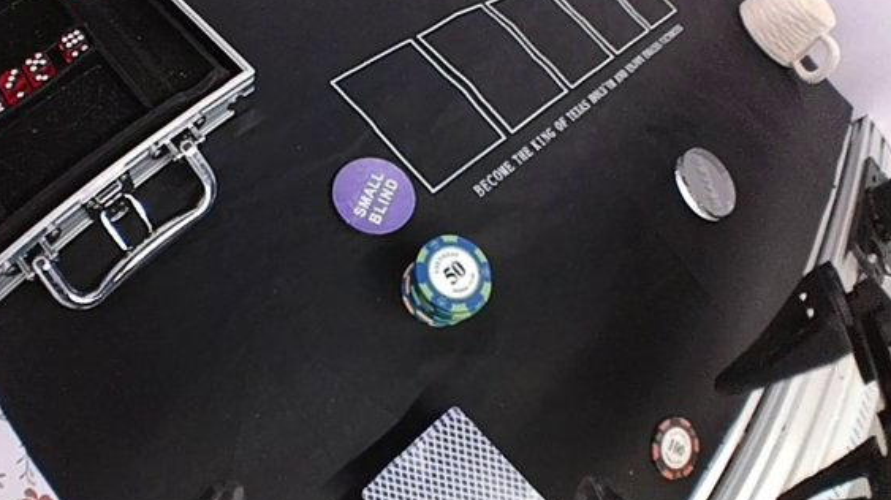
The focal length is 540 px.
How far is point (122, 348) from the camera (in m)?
0.234
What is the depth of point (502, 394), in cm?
27.8
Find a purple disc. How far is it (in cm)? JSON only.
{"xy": [372, 192], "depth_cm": 30.0}
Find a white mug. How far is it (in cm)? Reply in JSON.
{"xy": [787, 15], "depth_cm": 47.0}
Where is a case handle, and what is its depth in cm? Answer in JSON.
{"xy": [157, 239], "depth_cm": 25.1}
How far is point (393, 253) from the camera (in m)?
0.292
